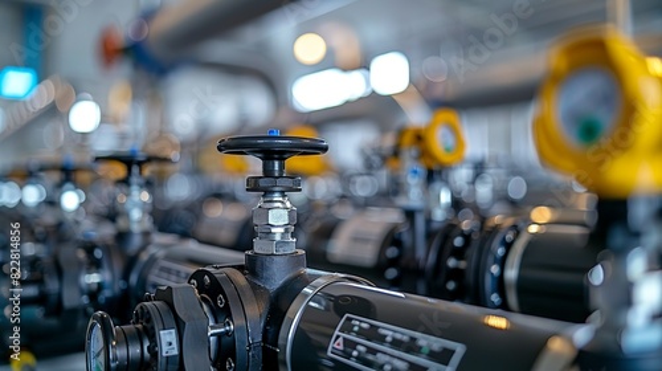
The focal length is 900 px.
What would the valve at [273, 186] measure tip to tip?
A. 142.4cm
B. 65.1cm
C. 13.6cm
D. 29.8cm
C. 13.6cm
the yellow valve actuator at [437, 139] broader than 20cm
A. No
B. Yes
A. No
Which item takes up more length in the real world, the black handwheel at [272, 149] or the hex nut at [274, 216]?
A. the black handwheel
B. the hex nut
A. the black handwheel
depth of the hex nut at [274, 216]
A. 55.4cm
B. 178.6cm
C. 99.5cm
C. 99.5cm
